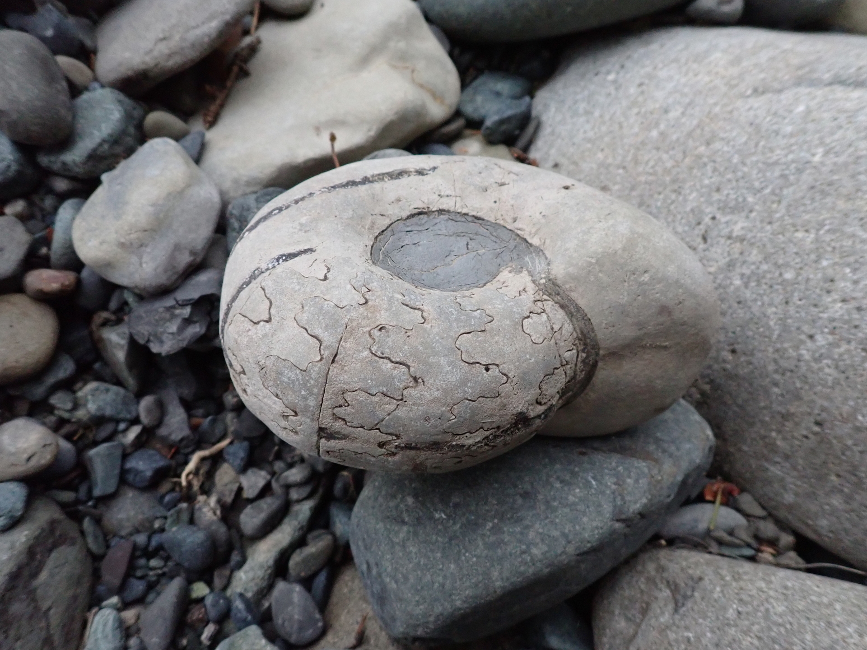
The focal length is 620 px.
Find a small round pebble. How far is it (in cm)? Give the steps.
Position in the image: (49, 283)
Endpoints: (23, 285), (77, 281)
Apparent size = √((77 - 23)² + (285 - 281)²) = 54 px
Physical size ≈ 1.5 cm
Depth = focal length × physical size / apparent size = 620 × 1.5 / 54 = 17.2 cm
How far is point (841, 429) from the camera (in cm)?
14.6
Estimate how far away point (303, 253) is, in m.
0.125
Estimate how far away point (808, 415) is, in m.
0.151
